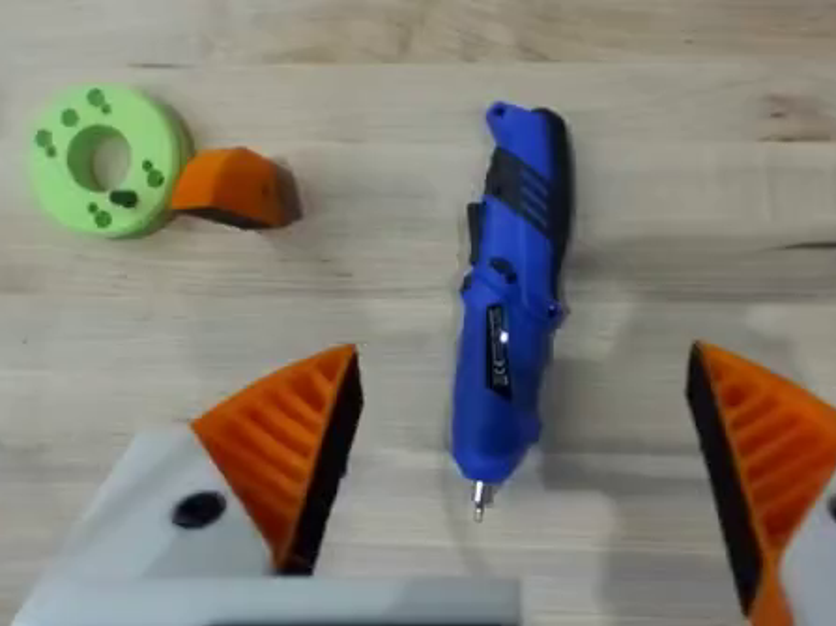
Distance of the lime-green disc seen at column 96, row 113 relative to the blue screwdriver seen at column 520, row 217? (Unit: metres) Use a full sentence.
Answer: The actual distance between the blue screwdriver seen at column 520, row 217 and the lime-green disc seen at column 96, row 113 is close to 0.248 m.
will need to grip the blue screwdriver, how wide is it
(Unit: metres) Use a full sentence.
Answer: In reality, the blue screwdriver is 0.052 m wide.
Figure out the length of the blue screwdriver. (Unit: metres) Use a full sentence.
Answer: Physically, the blue screwdriver is about 0.200 m in length.
